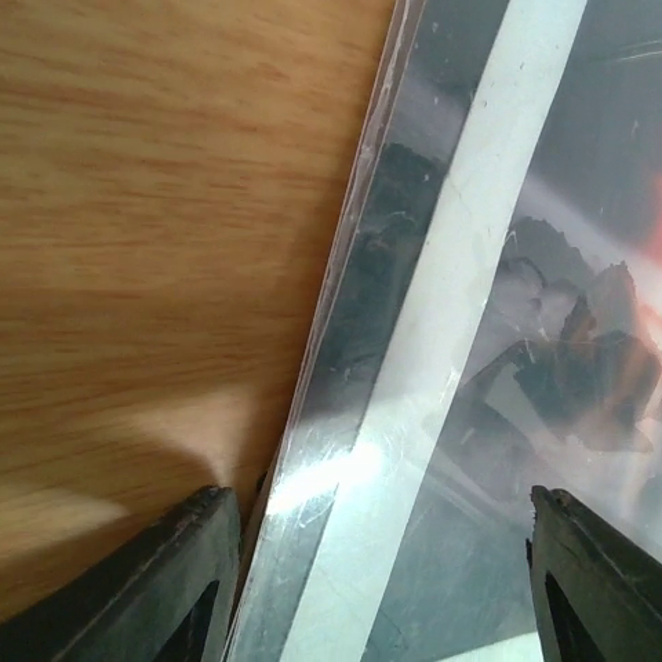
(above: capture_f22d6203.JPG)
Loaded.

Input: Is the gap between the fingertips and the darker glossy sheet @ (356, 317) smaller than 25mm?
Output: no
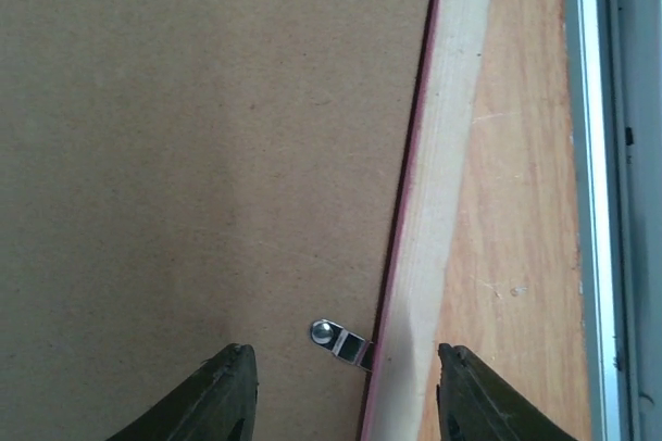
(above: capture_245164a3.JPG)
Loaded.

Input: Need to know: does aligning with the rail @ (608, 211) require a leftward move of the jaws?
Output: no
